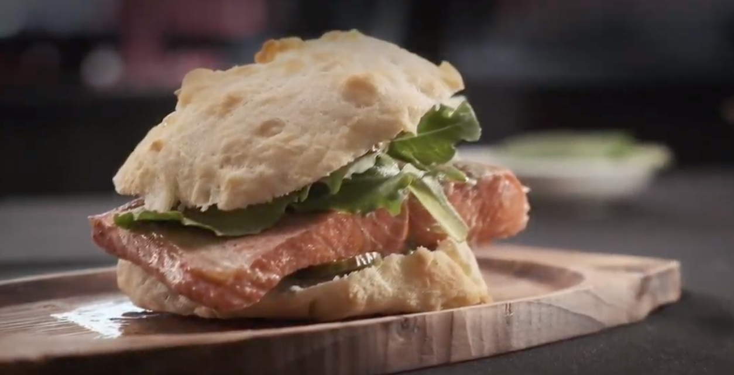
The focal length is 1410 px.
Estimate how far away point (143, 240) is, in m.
0.440
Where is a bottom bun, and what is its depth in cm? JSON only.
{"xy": [340, 293], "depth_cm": 42.7}
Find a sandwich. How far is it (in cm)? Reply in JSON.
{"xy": [309, 188], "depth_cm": 42.7}
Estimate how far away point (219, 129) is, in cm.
43.9
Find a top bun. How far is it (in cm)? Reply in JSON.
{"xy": [283, 121], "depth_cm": 43.1}
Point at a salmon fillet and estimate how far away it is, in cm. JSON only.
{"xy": [301, 241], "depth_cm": 42.0}
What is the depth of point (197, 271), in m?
0.409
